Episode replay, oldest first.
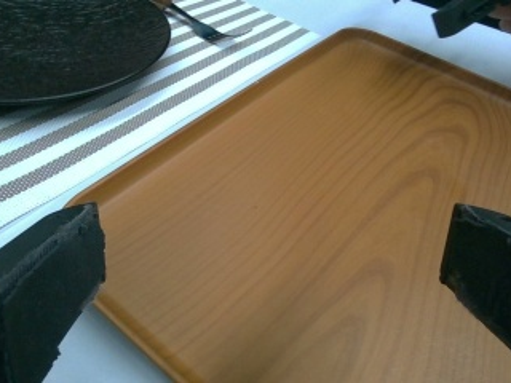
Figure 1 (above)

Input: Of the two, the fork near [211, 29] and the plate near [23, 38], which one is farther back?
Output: the fork
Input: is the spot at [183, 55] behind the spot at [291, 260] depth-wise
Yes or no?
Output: yes
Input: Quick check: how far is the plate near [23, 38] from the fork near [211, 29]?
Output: about 16.9 cm
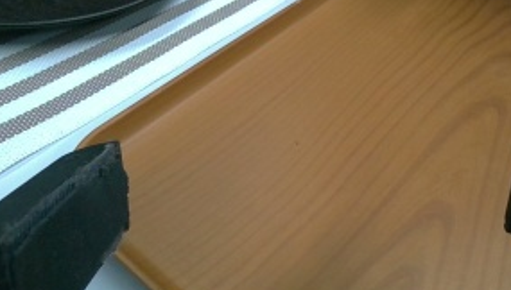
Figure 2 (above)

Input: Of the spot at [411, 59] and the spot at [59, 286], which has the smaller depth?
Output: the spot at [59, 286]
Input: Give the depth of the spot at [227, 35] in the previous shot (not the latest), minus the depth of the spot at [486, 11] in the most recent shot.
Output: 4.8 cm
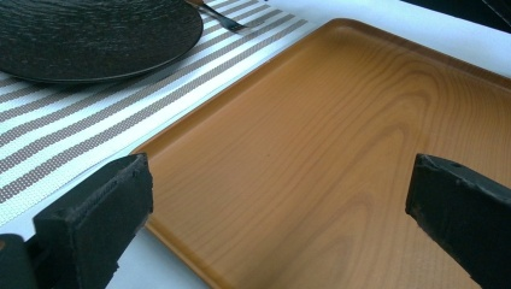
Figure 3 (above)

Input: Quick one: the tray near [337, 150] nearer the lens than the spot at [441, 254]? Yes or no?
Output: no
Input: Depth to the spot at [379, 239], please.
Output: about 16.7 cm
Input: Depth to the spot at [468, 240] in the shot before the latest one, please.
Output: about 17.1 cm
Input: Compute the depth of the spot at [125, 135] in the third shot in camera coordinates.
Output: about 20.4 cm
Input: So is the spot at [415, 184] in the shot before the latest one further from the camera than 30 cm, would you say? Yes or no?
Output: no
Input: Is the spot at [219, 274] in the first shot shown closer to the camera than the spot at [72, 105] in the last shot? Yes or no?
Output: yes
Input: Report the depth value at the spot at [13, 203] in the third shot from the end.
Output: about 17.8 cm
